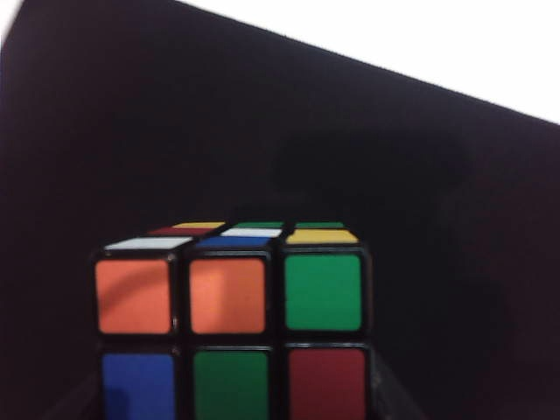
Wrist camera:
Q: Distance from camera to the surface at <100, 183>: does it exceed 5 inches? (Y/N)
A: Y
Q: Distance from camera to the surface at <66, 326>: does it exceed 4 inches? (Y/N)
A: Y
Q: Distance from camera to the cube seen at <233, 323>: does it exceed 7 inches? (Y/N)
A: N
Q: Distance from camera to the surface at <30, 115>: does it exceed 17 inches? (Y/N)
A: N
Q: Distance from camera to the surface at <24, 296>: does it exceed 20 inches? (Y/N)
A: N
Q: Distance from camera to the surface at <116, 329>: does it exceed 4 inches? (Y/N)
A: N
